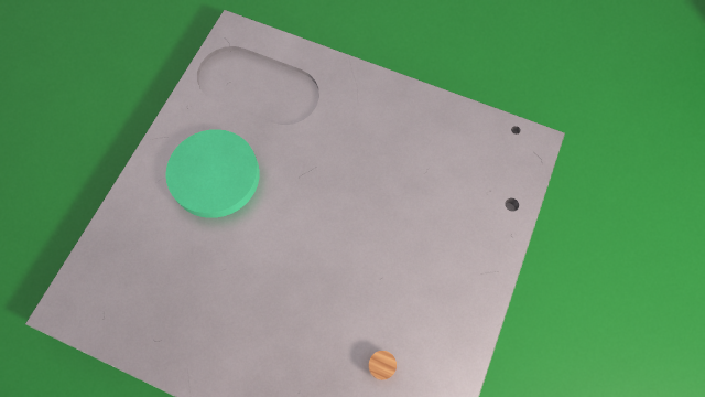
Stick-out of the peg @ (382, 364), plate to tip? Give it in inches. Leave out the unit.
0.4

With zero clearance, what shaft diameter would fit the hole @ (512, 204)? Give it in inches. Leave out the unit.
0.3

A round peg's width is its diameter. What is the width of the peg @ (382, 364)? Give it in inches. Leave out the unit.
0.5

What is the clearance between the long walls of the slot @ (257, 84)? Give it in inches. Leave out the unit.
1.4

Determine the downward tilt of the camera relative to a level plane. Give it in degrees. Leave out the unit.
69

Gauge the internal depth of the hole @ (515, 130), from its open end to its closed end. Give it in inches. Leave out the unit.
0.2

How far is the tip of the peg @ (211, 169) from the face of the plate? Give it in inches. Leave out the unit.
0.3

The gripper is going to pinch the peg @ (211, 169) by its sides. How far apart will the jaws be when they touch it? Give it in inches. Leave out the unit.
1.8

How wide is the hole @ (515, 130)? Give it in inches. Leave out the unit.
0.2

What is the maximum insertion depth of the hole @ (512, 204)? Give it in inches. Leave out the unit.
0.3

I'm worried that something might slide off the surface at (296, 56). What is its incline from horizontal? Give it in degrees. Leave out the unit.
0

